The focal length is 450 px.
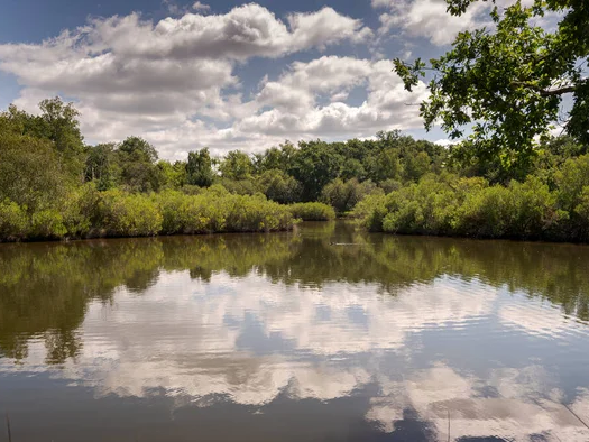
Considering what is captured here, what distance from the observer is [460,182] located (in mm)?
47149

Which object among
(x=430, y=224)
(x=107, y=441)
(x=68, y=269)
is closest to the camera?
(x=107, y=441)

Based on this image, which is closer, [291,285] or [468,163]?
[468,163]

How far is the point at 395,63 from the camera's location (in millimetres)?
9205

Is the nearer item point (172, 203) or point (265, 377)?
point (265, 377)

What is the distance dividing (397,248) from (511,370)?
2188 cm

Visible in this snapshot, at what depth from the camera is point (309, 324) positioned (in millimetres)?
11141

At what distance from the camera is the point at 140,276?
18.2m

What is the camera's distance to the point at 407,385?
7.45m

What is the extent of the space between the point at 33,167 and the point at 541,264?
3200 centimetres

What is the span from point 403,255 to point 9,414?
2231 centimetres

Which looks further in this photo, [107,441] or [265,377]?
[265,377]

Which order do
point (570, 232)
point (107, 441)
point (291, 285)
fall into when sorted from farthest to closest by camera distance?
point (570, 232) > point (291, 285) > point (107, 441)

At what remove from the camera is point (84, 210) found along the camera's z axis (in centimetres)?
3451

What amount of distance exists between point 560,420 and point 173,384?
19.0ft

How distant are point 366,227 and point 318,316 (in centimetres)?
3633

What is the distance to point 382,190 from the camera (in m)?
69.0

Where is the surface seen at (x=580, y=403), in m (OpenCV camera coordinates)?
(4.30, 2.74, 6.83)

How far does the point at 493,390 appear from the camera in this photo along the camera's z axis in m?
7.26

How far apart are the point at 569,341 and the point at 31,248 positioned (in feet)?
94.5

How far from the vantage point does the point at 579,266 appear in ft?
66.6

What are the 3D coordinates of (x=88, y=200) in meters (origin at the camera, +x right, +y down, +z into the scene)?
(-15.88, -1.59, 34.21)

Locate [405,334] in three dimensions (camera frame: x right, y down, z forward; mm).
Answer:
(2540, 2608, 10323)
